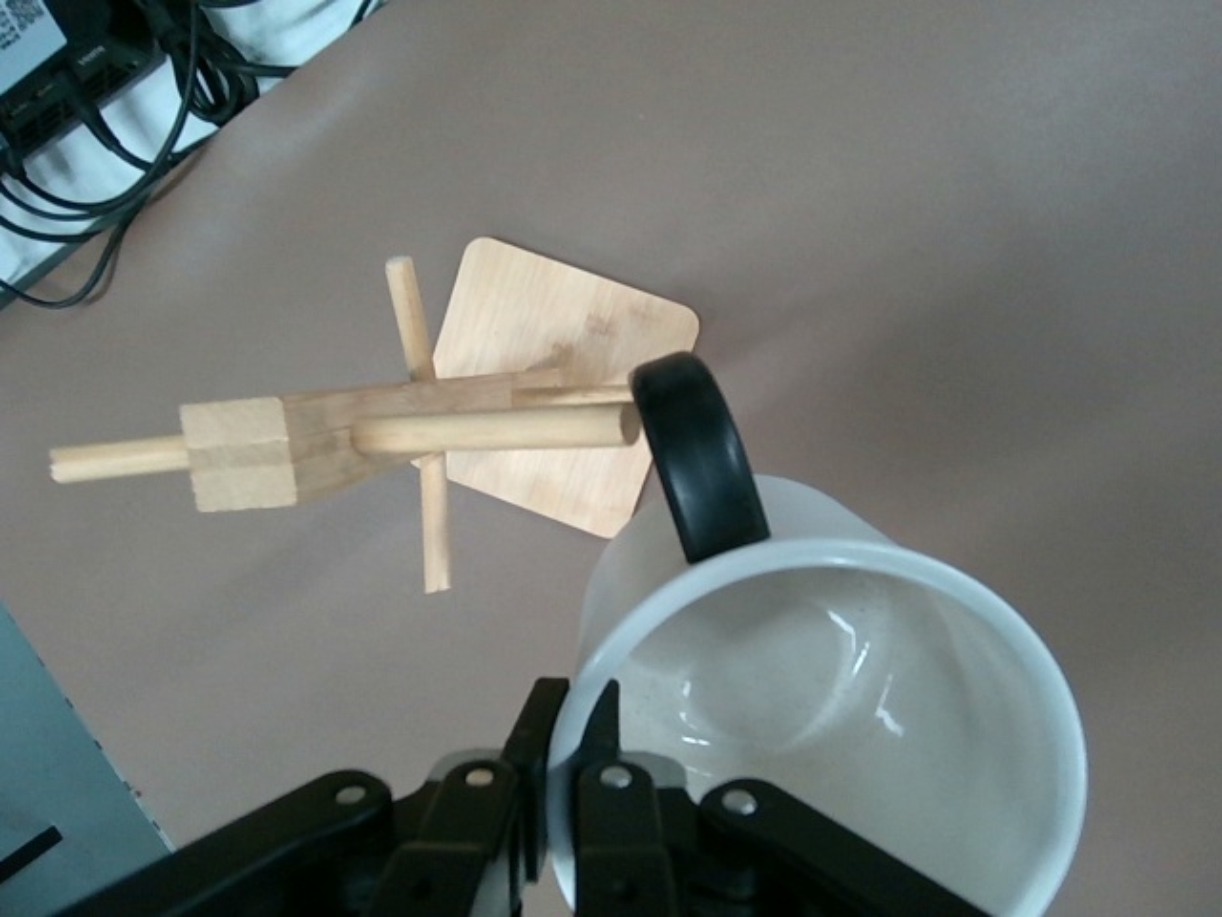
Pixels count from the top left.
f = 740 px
At a constant speed, which of the cup or the black handle would the camera reach sooner if heading straight for it? Answer: the black handle
Making a collage where they overlap and the real depth order is kept, which of the black handle or the cup goes behind? Answer: the cup
A graduated filter darkens the photo progressively toward its bottom edge. Which of the cup or the black handle gets darkened more? Answer: the cup
